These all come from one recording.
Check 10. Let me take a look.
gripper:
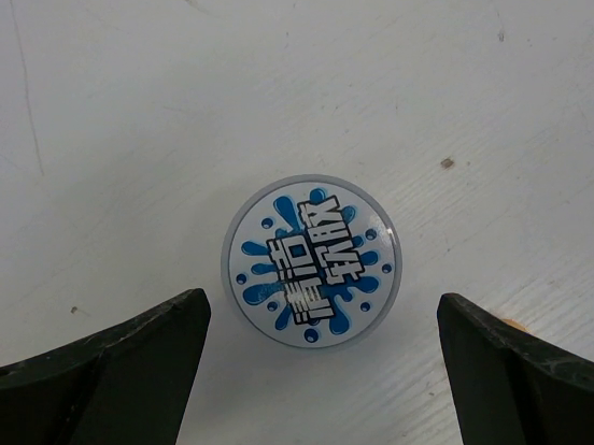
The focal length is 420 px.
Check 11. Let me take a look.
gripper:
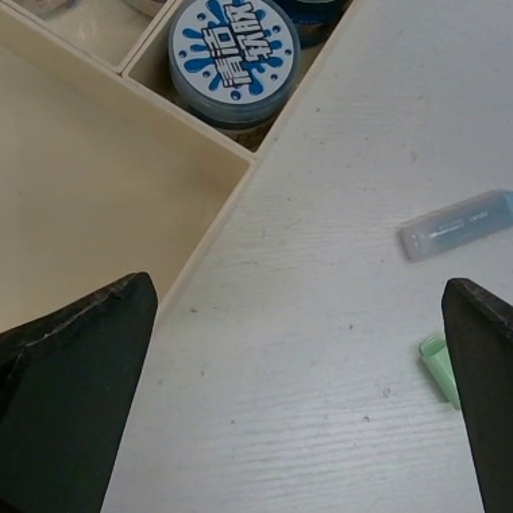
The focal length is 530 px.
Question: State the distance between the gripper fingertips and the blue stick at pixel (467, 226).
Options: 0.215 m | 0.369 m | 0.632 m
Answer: 0.215 m

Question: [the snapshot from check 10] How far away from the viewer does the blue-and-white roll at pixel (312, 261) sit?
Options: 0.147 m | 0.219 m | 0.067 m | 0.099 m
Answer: 0.147 m

